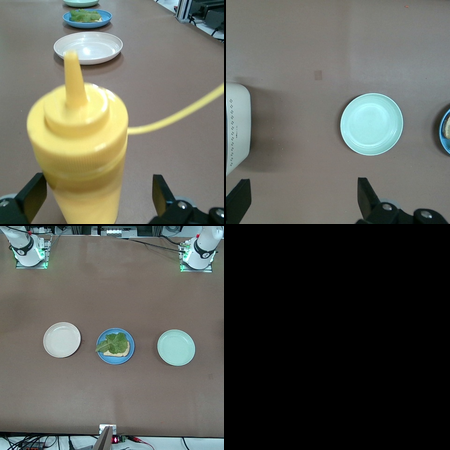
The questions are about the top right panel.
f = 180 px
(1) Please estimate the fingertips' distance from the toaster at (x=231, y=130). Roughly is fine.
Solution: Estimated at 33 cm.
